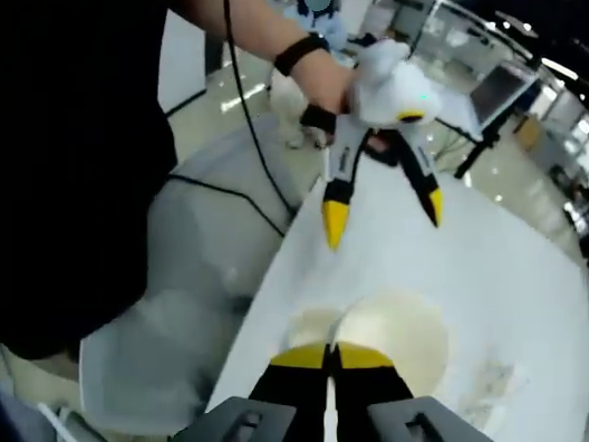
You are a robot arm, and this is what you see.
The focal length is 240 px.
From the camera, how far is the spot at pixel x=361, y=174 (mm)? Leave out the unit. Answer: 495
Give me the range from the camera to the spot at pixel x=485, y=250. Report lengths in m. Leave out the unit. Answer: 0.41
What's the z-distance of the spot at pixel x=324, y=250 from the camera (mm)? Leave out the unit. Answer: 377
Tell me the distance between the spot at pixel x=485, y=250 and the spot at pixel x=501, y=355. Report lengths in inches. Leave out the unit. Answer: 10
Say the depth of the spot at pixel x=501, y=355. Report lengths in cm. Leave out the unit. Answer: 27
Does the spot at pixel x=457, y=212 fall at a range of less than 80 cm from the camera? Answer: Yes
